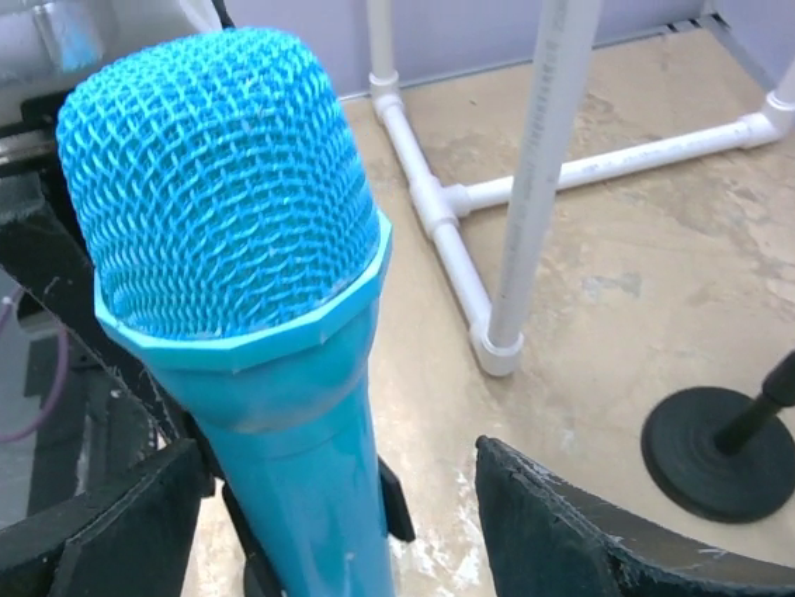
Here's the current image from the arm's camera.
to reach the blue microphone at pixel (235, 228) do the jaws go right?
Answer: no
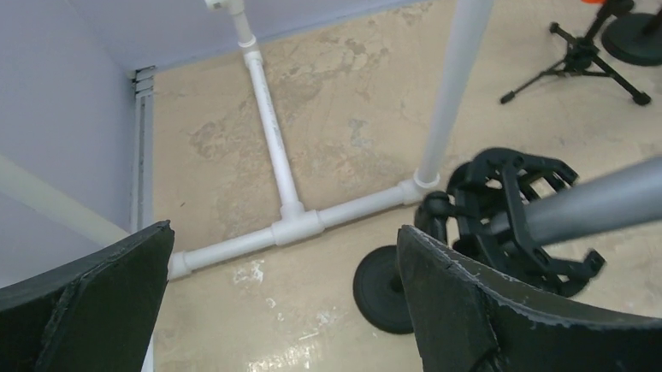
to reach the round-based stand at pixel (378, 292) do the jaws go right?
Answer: yes
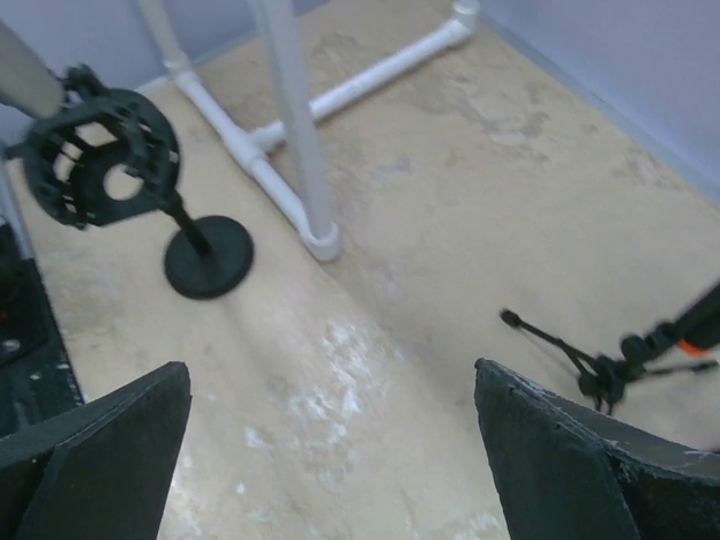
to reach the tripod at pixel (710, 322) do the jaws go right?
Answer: yes
